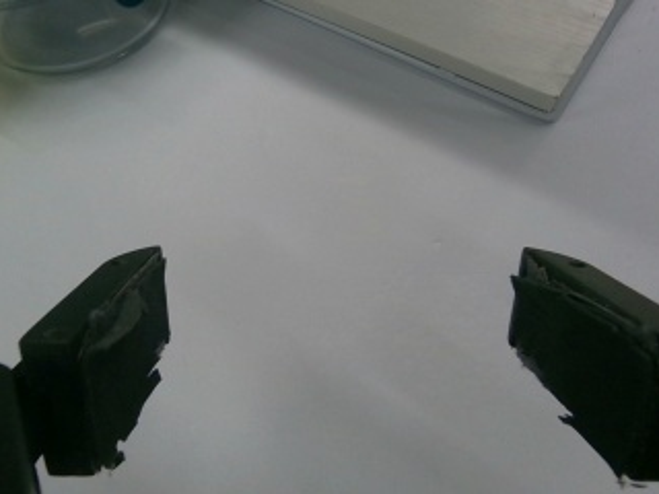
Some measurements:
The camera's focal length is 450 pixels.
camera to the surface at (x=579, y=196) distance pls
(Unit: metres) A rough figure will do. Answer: 0.21 meters
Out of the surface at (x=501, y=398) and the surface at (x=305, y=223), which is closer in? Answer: the surface at (x=501, y=398)
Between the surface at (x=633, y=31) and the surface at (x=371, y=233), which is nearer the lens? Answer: the surface at (x=371, y=233)
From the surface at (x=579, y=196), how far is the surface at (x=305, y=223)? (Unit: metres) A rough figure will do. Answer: 0.13 meters
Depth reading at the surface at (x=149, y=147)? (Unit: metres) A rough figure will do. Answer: 0.23 meters
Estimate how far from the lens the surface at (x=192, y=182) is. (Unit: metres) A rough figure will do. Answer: 0.22 meters
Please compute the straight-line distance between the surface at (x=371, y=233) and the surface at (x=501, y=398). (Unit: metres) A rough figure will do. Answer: 0.08 meters
